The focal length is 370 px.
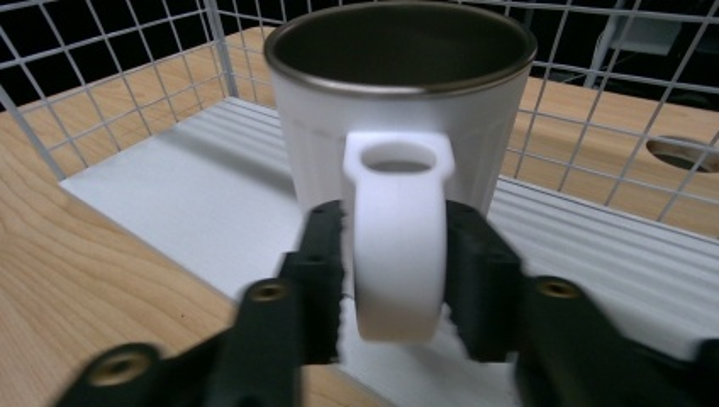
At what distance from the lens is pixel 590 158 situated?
26.4 cm

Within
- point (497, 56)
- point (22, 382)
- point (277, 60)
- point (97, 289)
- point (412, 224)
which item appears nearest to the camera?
point (412, 224)

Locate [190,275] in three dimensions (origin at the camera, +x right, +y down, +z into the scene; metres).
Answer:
(-0.085, 0.037, 0.187)

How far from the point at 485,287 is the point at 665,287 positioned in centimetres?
15.0

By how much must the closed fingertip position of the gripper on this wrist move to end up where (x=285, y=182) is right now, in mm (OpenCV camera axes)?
(-55, -20, 119)

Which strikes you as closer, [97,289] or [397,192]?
[397,192]

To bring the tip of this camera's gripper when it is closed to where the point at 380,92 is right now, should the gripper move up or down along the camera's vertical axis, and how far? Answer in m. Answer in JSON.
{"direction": "up", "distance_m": 0.034}

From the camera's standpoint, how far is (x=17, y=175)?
278 mm

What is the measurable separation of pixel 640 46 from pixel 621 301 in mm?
1910

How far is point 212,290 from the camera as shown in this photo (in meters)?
0.186

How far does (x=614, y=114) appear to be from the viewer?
0.314 m

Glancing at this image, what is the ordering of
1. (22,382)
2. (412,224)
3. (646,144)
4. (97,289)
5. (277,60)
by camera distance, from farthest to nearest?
(646,144) → (97,289) → (22,382) → (277,60) → (412,224)

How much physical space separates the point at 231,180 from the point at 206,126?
0.271ft

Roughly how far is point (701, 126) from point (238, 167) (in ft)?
1.181

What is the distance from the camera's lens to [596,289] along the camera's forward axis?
163mm

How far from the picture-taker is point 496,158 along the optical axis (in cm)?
10.5

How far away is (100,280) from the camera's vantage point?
19.9cm

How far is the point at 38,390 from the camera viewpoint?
0.511ft

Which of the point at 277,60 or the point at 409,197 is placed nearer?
the point at 409,197

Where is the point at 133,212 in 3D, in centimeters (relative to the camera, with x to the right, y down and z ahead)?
(-13.3, 0.6, 21.6)

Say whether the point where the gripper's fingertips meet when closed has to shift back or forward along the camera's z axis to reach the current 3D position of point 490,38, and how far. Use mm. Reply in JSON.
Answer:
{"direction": "forward", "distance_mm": 23}

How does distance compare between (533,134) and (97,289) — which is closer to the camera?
(97,289)

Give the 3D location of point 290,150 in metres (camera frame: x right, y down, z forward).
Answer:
(-0.021, -0.017, 0.116)

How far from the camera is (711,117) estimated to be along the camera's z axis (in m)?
0.304

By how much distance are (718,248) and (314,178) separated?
0.204m

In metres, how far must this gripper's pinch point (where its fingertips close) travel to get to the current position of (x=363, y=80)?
0.081
